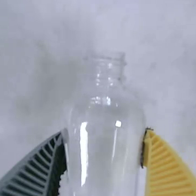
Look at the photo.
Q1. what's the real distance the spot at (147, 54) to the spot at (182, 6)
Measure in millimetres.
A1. 32 mm

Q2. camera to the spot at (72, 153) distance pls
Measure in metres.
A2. 0.136 m

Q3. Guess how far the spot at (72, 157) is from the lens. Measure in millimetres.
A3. 136 mm

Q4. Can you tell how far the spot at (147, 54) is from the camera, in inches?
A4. 5.5 in

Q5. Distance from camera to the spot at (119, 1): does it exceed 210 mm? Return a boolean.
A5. false

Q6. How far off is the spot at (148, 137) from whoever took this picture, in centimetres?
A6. 12.3 cm

